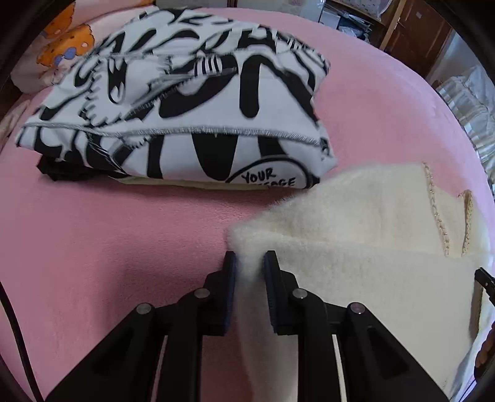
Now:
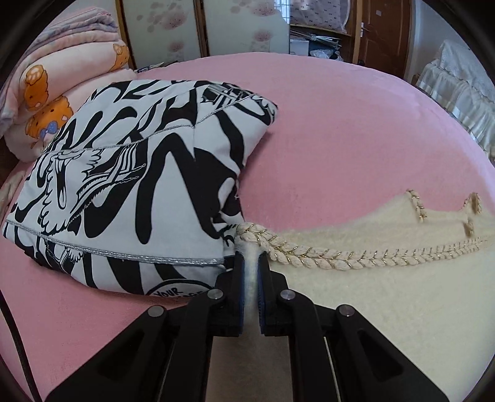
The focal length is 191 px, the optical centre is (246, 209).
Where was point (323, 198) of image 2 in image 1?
[361, 141]
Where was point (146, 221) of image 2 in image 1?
[252, 102]
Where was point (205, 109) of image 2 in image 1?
[281, 45]
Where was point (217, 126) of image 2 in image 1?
[296, 60]
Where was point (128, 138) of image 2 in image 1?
[200, 51]
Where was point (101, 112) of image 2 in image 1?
[154, 30]
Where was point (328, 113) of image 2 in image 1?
[362, 83]
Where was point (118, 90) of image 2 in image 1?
[172, 15]
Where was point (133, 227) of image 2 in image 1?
[237, 105]
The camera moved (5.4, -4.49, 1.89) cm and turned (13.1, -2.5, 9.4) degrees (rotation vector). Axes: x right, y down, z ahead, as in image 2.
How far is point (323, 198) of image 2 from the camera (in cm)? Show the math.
In image 1: (361, 141)
Lens distortion: too large to triangulate
Depth by eye ≈ 16.3 cm
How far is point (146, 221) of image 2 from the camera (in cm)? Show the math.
In image 1: (252, 102)
Lens distortion: too large to triangulate
Depth by eye ≈ 9.2 cm
